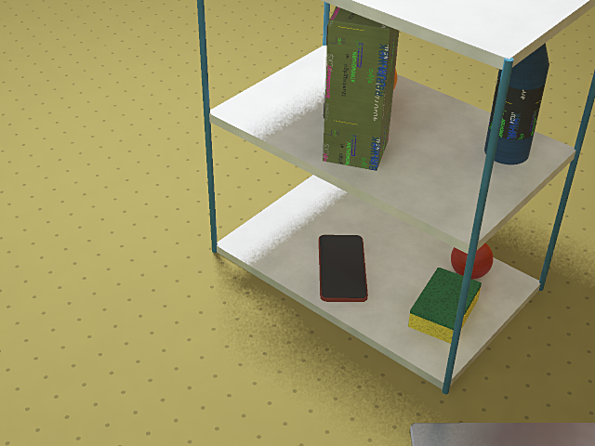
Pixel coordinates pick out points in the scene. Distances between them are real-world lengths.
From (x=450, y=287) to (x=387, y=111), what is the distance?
30.8cm

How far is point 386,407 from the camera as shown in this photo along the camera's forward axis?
1.19 meters

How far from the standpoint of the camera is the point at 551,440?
113.9 centimetres

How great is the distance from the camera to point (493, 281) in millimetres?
1366

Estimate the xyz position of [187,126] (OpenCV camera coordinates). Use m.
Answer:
(-0.213, -0.186, 1.708)

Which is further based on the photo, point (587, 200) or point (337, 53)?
point (587, 200)

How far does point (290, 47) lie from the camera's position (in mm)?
1957

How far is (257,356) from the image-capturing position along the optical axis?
1258 millimetres

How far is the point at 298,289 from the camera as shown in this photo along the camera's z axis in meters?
1.34

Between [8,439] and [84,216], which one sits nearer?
[8,439]

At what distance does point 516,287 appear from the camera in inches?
53.35

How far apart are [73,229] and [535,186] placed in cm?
75.5

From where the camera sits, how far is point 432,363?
123.4cm

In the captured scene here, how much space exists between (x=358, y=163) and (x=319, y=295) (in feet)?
0.85

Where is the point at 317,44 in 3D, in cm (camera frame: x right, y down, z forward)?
(4.5, -40.0, 197.2)

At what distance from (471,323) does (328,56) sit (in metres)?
0.47
